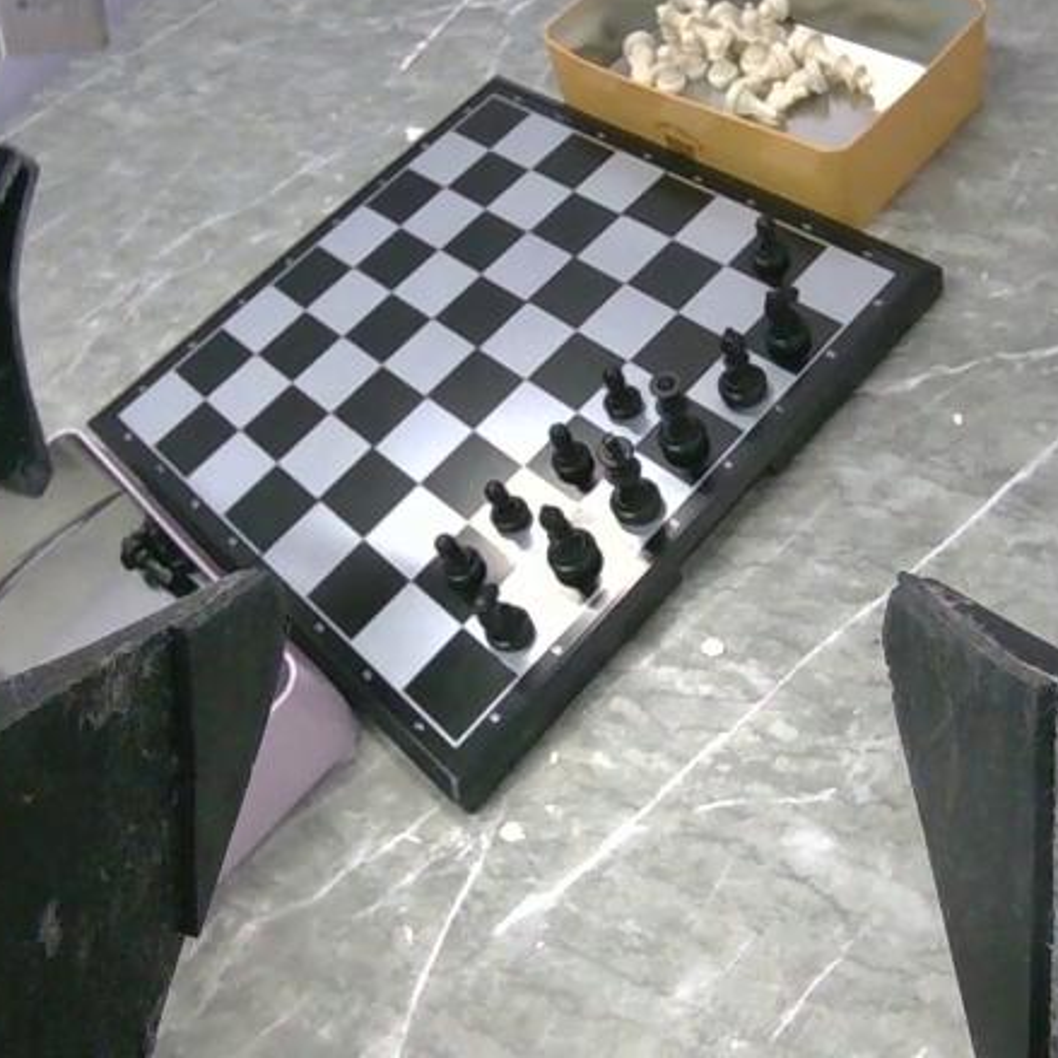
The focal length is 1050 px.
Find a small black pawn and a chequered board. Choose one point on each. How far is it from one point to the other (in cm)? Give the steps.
Small black pawn: pixel (569, 541), depth ≈ 38.4 cm
Chequered board: pixel (536, 256), depth ≈ 48.5 cm
Difference across the image ≈ 12.7 cm
Depth difference = 48.5 − 38.4 = 10.1 cm
Straight-line distance = √(difference across the image² + depth difference²) = √(12.7² + 10.1²) = 16.2 cm
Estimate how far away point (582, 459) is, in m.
0.41
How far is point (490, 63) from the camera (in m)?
0.61
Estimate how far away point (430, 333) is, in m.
0.47
